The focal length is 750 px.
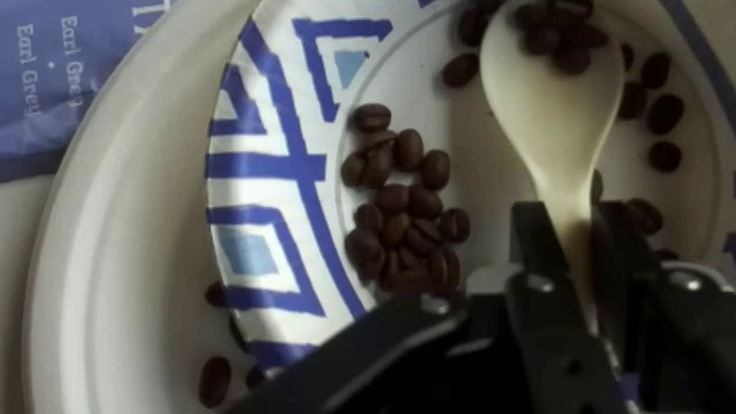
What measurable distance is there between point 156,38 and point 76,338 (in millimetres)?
81

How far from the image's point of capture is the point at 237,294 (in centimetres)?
17.2

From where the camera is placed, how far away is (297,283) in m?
0.178

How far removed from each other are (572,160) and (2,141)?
15.9 centimetres

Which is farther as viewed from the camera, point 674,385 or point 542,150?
point 542,150

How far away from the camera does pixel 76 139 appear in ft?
0.675

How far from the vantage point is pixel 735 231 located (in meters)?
0.175

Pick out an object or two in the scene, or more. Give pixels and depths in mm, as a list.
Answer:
- white paper plate (75, 305): 203 mm
- blue-patterned paper bowl (259, 153): 179 mm
- cream spoon (544, 111): 178 mm

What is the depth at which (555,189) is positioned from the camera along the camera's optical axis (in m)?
0.170

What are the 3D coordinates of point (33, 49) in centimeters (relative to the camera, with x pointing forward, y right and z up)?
(22.3, -9.6, 4.6)

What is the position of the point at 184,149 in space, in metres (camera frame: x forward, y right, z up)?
(0.201, -0.048, 0.015)

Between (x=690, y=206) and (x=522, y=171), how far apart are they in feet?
0.145

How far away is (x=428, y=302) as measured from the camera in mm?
121

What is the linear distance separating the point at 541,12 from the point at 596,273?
0.226 feet

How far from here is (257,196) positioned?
7.01 inches

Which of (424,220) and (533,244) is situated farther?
(424,220)

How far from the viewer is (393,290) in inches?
7.68

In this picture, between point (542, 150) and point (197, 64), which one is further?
point (197, 64)
